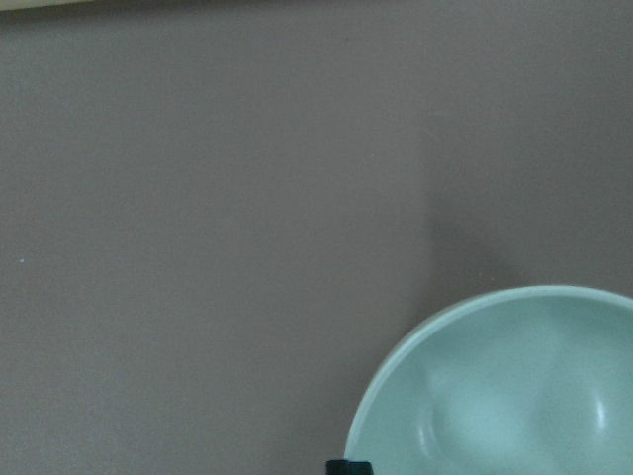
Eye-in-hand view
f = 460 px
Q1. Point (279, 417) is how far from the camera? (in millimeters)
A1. 209 millimetres.

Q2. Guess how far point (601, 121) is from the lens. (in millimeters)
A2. 198 millimetres.

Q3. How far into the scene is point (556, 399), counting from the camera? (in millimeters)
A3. 199 millimetres.

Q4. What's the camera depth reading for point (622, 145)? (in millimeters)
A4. 199 millimetres.

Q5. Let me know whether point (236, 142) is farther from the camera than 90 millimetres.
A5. Yep.

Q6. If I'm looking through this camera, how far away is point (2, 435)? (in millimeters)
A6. 210 millimetres.

